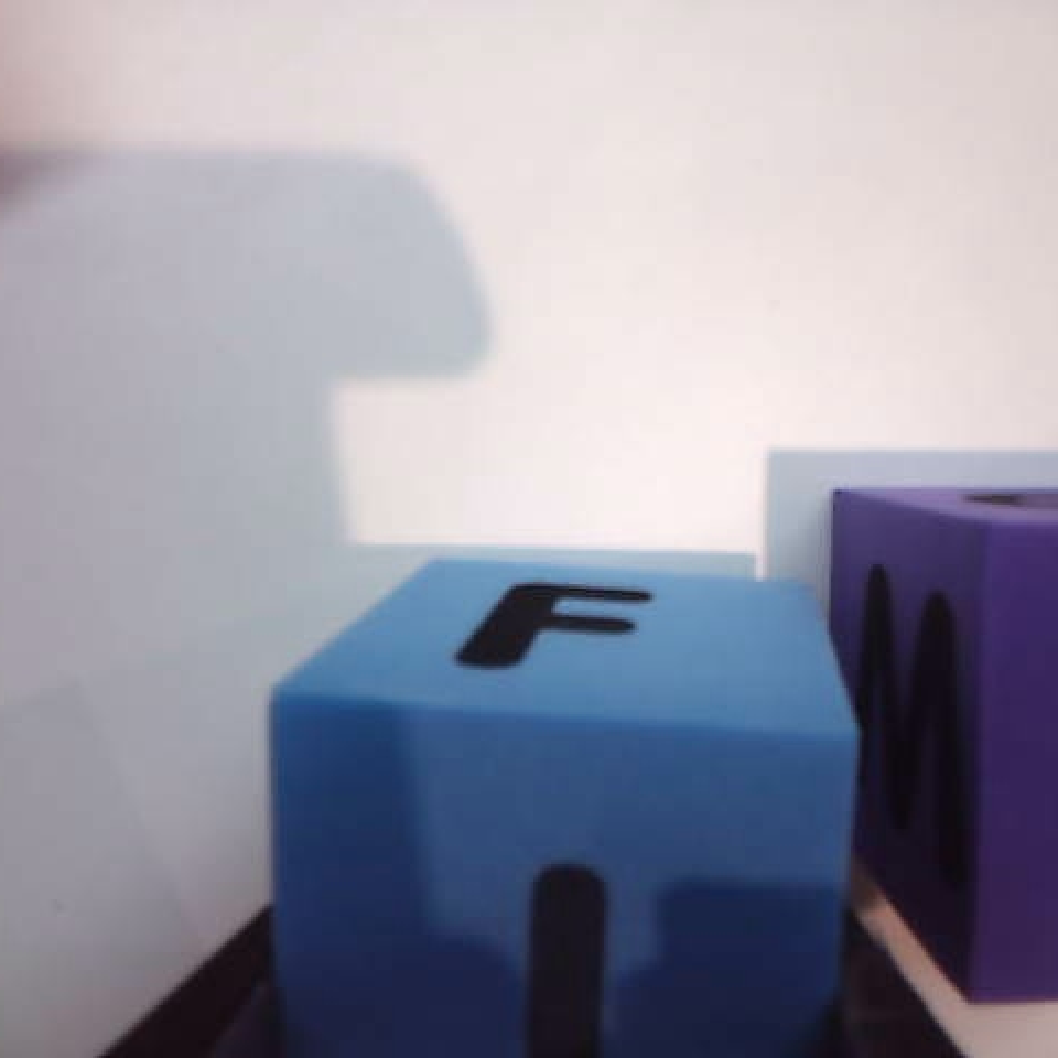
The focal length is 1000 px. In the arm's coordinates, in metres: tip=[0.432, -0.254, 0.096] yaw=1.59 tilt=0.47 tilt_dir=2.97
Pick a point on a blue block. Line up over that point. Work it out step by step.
Blue block: pixel (563, 787)
Going straight down, the gripper lands at: (560, 932)
Offset right in the picture ≈ -0.001 m
Offset up in the picture ≈ 0.017 m
Picture right, in the arm's axes = (cos(yaw), sin(yaw)) = (cos(1.59), sin(1.59)) = (-0.019, 1.000)
Picture up, in the arm's axes = (-sin(yaw), cos(yaw)) = (-1.000, -0.019)
Move = offset right × picture right + offset up × picture up = -0.001 × (-0.019, 1.000) + 0.017 × (-1.000, -0.019) = (-0.017, -0.001) m
Goal = tip + move = (0.432, -0.254) + (-0.017, -0.001) = (0.415, -0.255) m
Distance to move = √((-0.017)² + (-0.001)²) = 0.017 m
Lined up to begin with (within 0.02 m)? 0.017 < 0.02, so yes
